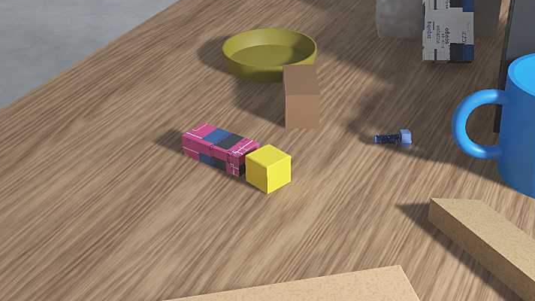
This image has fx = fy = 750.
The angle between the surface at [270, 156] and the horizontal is 0°.
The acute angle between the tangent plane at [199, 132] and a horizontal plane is 0°.
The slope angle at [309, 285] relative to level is 0°.
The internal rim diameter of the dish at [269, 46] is 8.9 cm.
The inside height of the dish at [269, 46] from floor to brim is 1.6 cm.
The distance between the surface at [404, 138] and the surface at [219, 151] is 14.9 cm.
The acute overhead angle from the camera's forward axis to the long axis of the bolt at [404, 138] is 87°.
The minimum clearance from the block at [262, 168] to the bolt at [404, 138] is 8.3 cm.
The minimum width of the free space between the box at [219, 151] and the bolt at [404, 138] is 9.5 cm.
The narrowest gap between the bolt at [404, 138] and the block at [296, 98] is 4.9 cm.
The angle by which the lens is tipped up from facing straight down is 58°.
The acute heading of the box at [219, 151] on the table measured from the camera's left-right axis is 36°.
